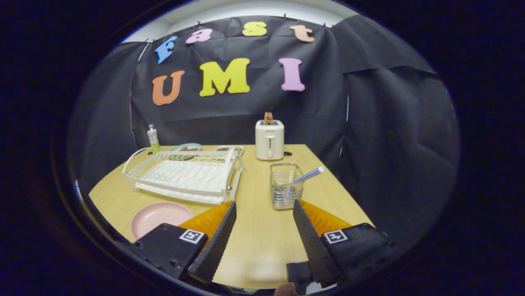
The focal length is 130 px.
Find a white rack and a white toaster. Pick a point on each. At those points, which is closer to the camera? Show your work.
White rack: pixel (185, 175), depth: about 42.3 cm
White toaster: pixel (268, 132), depth: about 52.3 cm
Compare the depths: 42.3 < 52.3
Closer to the camera: white rack
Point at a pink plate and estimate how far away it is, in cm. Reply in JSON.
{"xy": [165, 212], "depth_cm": 23.0}
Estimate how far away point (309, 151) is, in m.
0.685
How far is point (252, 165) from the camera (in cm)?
53.9
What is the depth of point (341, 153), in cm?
91.8
